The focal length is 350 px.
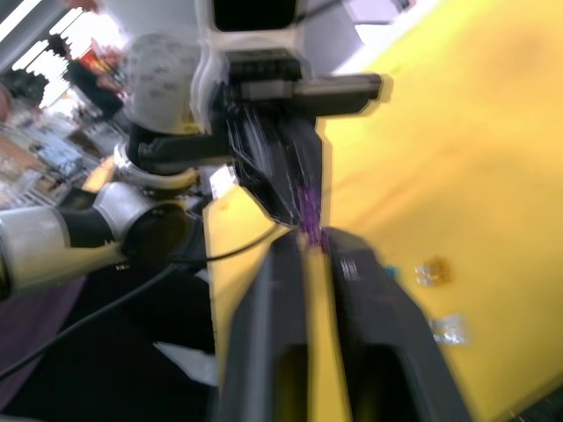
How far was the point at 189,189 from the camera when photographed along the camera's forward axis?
12.13 inches

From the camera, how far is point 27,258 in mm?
256

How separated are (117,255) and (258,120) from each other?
9.21 inches

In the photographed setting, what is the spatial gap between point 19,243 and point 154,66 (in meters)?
0.17

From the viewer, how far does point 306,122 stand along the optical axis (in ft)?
0.49

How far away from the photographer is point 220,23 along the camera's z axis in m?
0.14

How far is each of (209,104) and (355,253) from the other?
109 mm

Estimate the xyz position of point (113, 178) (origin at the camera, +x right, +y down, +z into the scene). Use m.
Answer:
(-0.147, -0.022, 0.307)

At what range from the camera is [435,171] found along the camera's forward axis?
0.997 feet

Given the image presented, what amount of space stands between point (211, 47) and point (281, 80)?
0.112ft

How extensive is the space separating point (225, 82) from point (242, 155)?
3.3cm

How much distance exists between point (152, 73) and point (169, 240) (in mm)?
155

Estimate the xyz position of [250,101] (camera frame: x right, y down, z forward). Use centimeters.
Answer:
(-1.2, -4.3, 14.6)

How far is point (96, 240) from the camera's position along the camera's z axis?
293mm

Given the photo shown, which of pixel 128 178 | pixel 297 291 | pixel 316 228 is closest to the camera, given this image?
pixel 297 291

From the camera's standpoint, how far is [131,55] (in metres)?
0.21

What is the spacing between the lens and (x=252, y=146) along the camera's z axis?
0.449 ft

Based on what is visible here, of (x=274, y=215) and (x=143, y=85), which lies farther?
(x=143, y=85)

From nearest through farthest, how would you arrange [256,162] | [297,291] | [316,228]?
1. [297,291]
2. [316,228]
3. [256,162]

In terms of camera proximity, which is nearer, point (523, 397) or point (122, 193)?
point (523, 397)

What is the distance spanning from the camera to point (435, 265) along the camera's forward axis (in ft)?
0.80

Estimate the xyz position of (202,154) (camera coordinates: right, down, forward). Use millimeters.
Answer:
(-36, -24, 165)
